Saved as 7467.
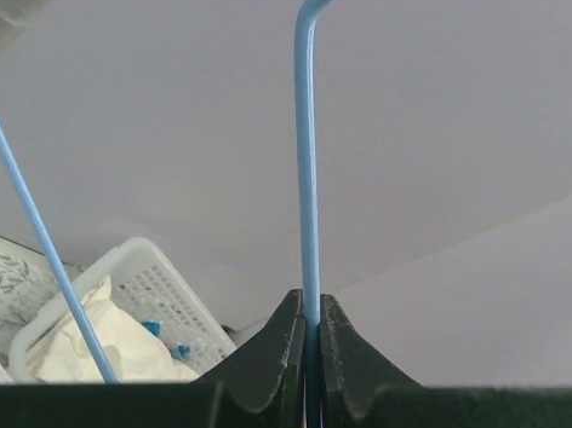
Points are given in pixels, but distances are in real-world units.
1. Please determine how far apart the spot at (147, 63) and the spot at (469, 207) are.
47.9 cm.
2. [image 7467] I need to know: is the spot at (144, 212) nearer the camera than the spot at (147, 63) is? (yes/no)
No.
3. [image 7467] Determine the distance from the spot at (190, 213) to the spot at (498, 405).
63.0 cm.
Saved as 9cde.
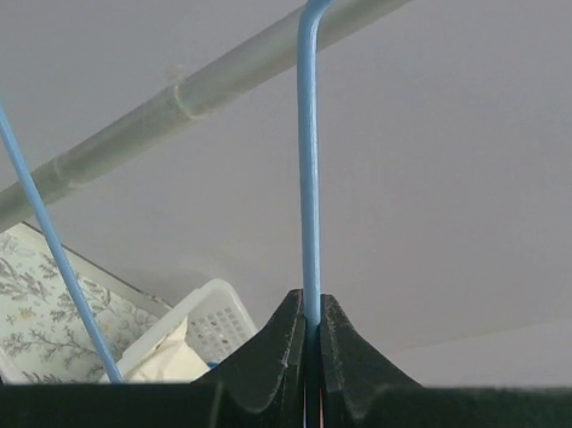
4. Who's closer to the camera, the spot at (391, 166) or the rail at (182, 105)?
The rail at (182, 105).
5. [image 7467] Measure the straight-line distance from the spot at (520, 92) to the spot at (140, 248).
50.9 cm.
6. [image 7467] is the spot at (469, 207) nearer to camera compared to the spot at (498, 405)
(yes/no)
No.
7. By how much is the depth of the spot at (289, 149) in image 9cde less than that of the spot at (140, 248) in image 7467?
15.9 cm.
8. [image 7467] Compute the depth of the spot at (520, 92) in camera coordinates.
54.1 cm.
